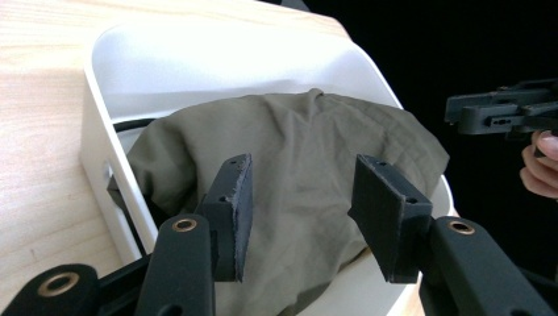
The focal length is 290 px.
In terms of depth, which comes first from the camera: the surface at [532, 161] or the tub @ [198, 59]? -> the tub @ [198, 59]
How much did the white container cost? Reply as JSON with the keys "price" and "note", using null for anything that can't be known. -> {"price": null, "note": "The photo doesn't show what the container cost."}
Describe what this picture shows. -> A dark grey-green cloth lies in a white container on a light wooden surface, with black gripper jaws in the foreground and part of a hand near another black device at the right.
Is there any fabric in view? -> Yes, there is.
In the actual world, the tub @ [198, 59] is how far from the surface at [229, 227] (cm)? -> 15.7 cm
